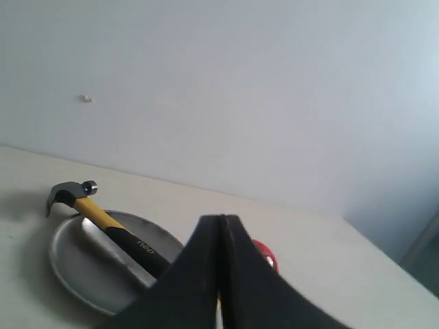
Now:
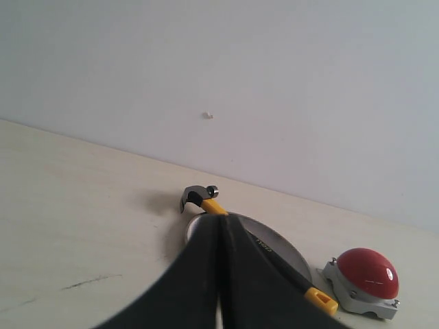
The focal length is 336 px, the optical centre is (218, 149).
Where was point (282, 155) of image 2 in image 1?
[172, 145]
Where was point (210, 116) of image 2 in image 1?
[89, 99]
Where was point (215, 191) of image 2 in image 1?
[93, 187]
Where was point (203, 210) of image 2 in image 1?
[76, 212]
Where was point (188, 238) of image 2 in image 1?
[53, 247]
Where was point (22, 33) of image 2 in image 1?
out of view
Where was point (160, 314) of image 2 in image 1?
on the gripper
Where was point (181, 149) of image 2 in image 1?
[53, 138]
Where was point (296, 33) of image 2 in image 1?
[184, 15]
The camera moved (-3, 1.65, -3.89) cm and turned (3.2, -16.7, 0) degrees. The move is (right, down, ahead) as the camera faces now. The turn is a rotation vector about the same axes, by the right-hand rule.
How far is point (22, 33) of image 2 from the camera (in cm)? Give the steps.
Match in image 1: out of view, so can't triangulate
Depth: about 56.0 cm
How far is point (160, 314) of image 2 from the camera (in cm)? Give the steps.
Match in image 1: it moves with the camera, so can't triangulate
Depth: about 6.2 cm
